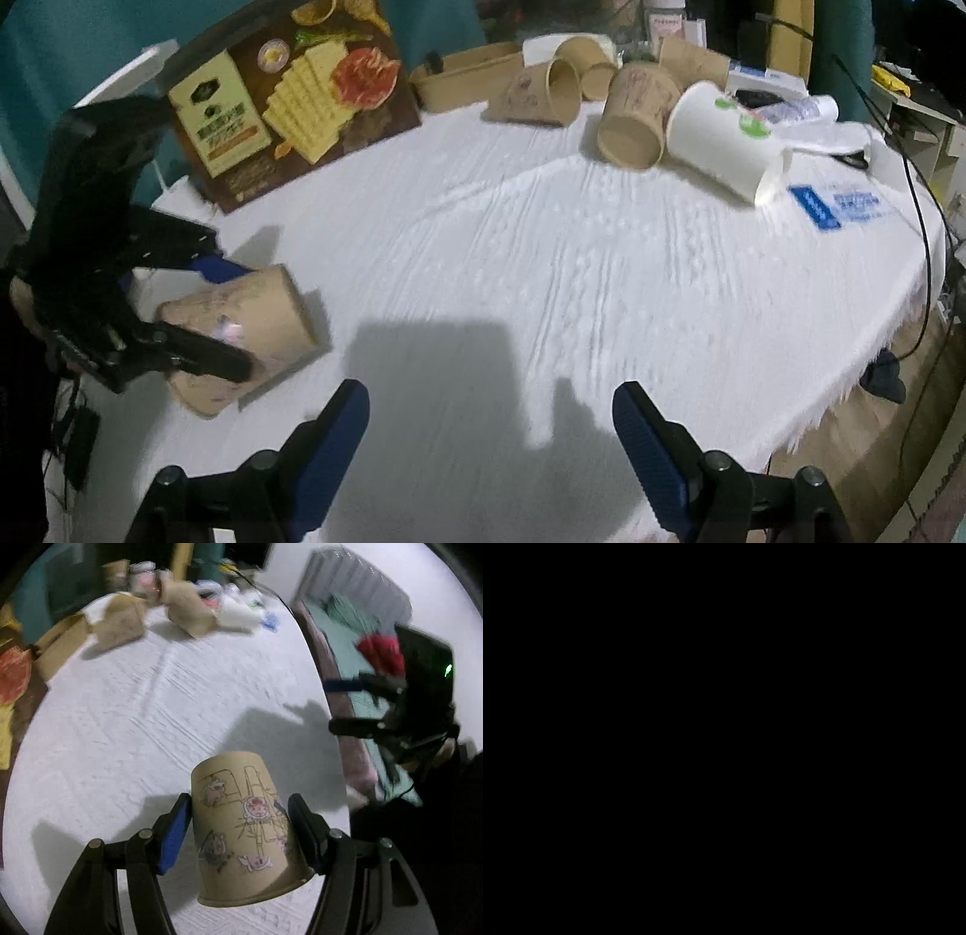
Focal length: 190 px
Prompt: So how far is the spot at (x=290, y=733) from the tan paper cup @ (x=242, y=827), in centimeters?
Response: 16.8

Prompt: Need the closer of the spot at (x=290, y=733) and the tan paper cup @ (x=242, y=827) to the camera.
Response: tan paper cup @ (x=242, y=827)

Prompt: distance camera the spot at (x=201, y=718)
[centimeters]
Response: 21.5

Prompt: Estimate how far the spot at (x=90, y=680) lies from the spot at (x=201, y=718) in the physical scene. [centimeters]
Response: 20.1

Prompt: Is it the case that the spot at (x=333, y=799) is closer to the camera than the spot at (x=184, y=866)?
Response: No.

